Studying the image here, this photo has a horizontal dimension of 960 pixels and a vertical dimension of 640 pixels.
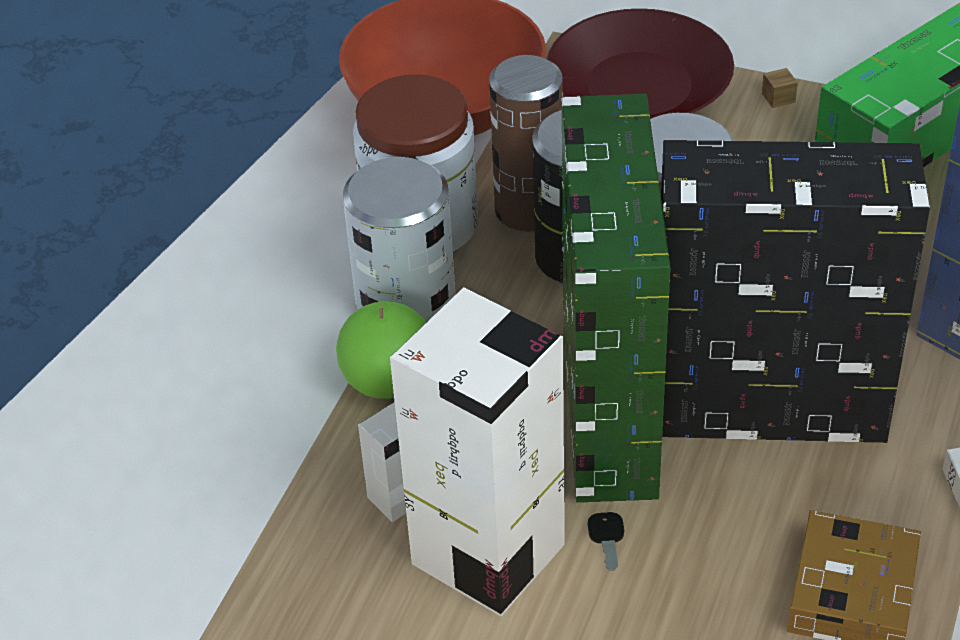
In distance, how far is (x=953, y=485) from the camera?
1195 millimetres

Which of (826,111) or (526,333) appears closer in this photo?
(526,333)

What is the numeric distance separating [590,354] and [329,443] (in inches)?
9.18

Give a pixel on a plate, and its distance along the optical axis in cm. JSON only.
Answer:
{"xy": [644, 59], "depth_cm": 153.6}

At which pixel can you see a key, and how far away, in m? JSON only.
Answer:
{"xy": [607, 534], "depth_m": 1.182}

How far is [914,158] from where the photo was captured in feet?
3.651

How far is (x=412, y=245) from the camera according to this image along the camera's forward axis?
126.1cm

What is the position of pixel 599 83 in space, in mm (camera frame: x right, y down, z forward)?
(99, -197, 1515)

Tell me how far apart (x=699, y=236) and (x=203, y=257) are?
1.456ft

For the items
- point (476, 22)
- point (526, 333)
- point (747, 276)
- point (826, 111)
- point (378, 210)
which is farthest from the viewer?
point (476, 22)

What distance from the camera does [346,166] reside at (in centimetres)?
145.9

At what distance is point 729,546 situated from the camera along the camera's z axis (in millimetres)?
1175

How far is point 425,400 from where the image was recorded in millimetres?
1042

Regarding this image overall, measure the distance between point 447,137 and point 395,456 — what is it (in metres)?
0.262

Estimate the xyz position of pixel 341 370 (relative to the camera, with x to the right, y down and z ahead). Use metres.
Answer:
(-0.096, 0.035, 1.259)

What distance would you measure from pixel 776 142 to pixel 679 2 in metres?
0.500

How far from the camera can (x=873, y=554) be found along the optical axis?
1.133 metres

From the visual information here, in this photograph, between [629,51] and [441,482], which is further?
[629,51]

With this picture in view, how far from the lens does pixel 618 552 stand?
1175 millimetres
